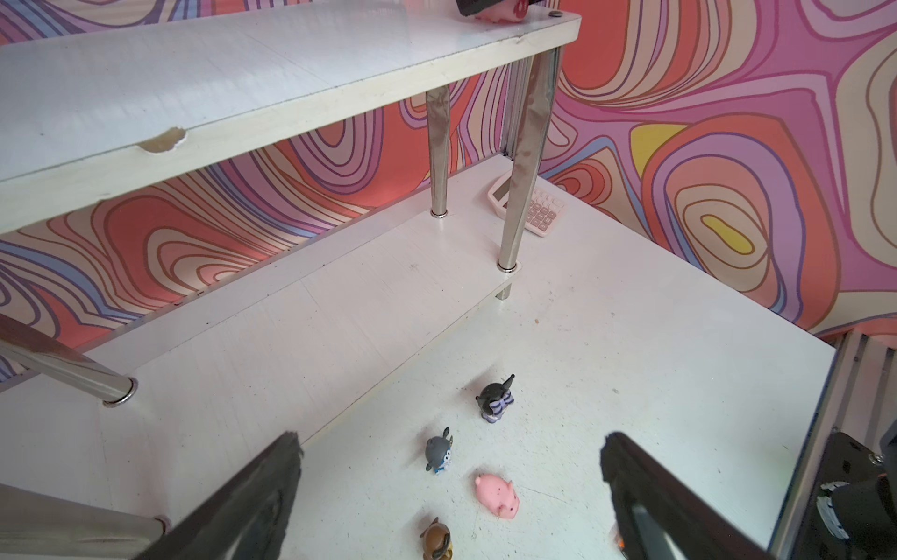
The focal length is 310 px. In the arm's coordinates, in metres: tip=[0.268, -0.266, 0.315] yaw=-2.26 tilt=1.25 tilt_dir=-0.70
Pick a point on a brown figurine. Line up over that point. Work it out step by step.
Brown figurine: at (437, 537)
Going straight down, the gripper lands at: (438, 559)
Gap right in the picture ≈ -0.002 m
Gap up in the picture ≈ 0.012 m
Picture right, in the arm's axes = (cos(yaw), sin(yaw)) = (cos(-2.26), sin(-2.26)) = (-0.636, -0.772)
Picture up, in the arm's axes = (-sin(yaw), cos(yaw)) = (0.772, -0.636)
Move = gap right × picture right + gap up × picture up = -0.002 × (-0.636, -0.772) + 0.012 × (0.772, -0.636) = (0.011, -0.006) m
New position = tip + move = (0.268, -0.266) + (0.011, -0.006) = (0.279, -0.272) m
Length of the move = √(0.011² + (-0.006)²) = 0.013 m
Lined up to begin with (within 0.02 m)? 0.013 < 0.02, so yes
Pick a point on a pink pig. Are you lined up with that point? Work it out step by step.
Pink pig: at (496, 494)
Going straight down, the gripper lands at: (438, 559)
Gap right in the picture ≈ 0.058 m
Gap up in the picture ≈ 0.046 m
Picture right, in the arm's axes = (cos(yaw), sin(yaw)) = (cos(-2.26), sin(-2.26)) = (-0.636, -0.772)
Picture up, in the arm's axes = (-sin(yaw), cos(yaw)) = (0.772, -0.636)
Move = gap right × picture right + gap up × picture up = 0.058 × (-0.636, -0.772) + 0.046 × (0.772, -0.636) = (-0.001, -0.074) m
New position = tip + move = (0.268, -0.266) + (-0.001, -0.074) = (0.267, -0.340) m
Length of the move = √((-0.001)² + (-0.074)²) = 0.074 m
Lined up (within 0.02 m)? 0.074 ≥ 0.02, so no
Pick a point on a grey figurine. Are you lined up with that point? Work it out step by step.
Grey figurine: at (437, 451)
Going straight down, the gripper lands at: (438, 559)
Gap right in the picture ≈ -0.004 m
Gap up in the picture ≈ 0.079 m
Picture right, in the arm's axes = (cos(yaw), sin(yaw)) = (cos(-2.26), sin(-2.26)) = (-0.636, -0.772)
Picture up, in the arm's axes = (-sin(yaw), cos(yaw)) = (0.772, -0.636)
Move = gap right × picture right + gap up × picture up = -0.004 × (-0.636, -0.772) + 0.079 × (0.772, -0.636) = (0.064, -0.047) m
New position = tip + move = (0.268, -0.266) + (0.064, -0.047) = (0.332, -0.313) m
Length of the move = √(0.064² + (-0.047)²) = 0.079 m
Lined up (within 0.02 m)? 0.079 ≥ 0.02, so no
